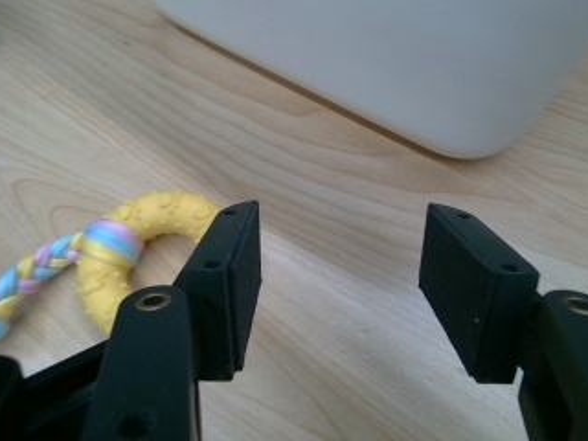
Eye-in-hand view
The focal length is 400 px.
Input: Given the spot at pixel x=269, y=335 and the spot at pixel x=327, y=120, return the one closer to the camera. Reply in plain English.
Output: Of the two, the spot at pixel x=269, y=335 and the spot at pixel x=327, y=120, the one nearest the camera is the spot at pixel x=269, y=335.
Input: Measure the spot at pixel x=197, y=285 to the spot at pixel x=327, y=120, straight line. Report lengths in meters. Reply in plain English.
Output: The 3D distance between the spot at pixel x=197, y=285 and the spot at pixel x=327, y=120 comes to 0.164 metres.
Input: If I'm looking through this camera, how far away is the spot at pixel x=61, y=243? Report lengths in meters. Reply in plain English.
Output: The distance between the lens and the spot at pixel x=61, y=243 is 0.178 metres.
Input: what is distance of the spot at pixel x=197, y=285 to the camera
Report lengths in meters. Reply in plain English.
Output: The camera's distance to the spot at pixel x=197, y=285 comes out to 0.075 metres.
